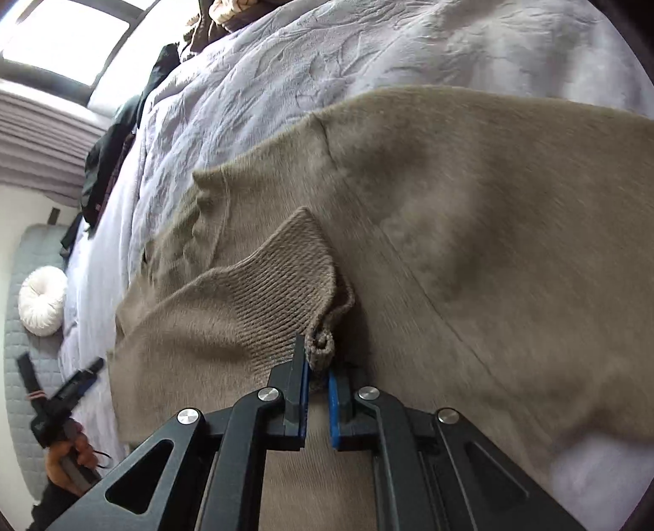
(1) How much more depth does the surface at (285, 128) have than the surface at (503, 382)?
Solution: The surface at (285, 128) is farther by 7.5 centimeters.
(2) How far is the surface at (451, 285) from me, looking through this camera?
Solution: Around 8.2 centimeters.
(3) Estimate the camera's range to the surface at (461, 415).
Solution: It's roughly 6.2 centimeters from the lens.
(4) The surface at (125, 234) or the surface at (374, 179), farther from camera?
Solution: It's the surface at (125, 234).
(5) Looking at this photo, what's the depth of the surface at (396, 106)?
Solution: Roughly 10.0 centimeters.
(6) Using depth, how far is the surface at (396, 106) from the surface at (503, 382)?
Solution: Approximately 11.9 centimeters.
